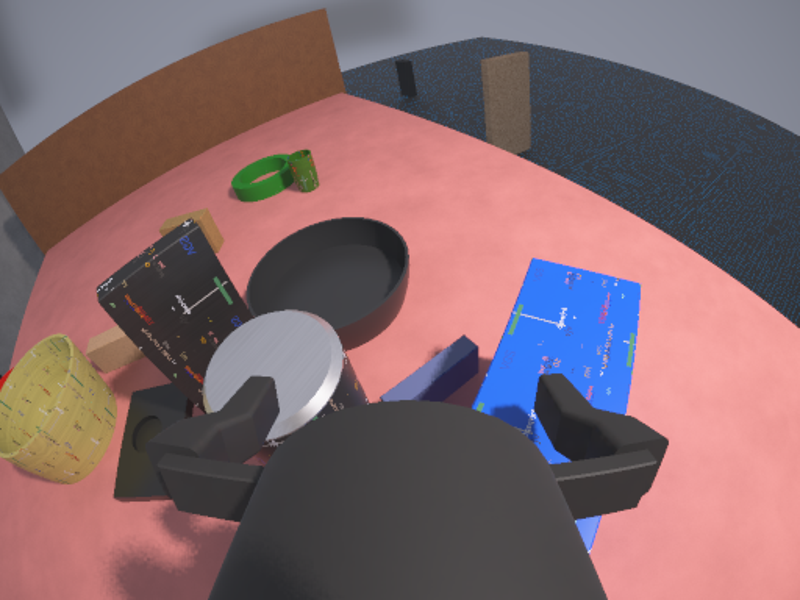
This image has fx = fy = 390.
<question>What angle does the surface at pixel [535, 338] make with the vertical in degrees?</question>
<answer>90</answer>
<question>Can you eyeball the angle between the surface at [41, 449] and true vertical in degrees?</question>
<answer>4</answer>
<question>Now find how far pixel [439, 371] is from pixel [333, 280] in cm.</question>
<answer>15.7</answer>
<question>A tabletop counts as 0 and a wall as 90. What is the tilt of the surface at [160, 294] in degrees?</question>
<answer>90</answer>
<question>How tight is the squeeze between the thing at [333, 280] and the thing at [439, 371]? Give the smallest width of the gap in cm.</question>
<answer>5.8</answer>
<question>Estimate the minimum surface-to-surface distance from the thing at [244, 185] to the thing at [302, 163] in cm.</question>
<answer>2.1</answer>
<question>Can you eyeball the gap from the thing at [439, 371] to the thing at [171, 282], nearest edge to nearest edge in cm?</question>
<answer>9.9</answer>
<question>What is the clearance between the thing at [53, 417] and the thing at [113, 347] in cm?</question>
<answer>0.8</answer>
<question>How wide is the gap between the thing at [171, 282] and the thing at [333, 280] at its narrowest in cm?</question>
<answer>0.5</answer>
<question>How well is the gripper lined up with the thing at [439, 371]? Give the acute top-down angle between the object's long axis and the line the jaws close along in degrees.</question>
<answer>37</answer>
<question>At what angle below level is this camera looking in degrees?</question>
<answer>46</answer>
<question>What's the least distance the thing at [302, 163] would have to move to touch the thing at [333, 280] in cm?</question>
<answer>14.3</answer>
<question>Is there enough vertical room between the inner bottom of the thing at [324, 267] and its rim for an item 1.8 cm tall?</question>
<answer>Yep.</answer>
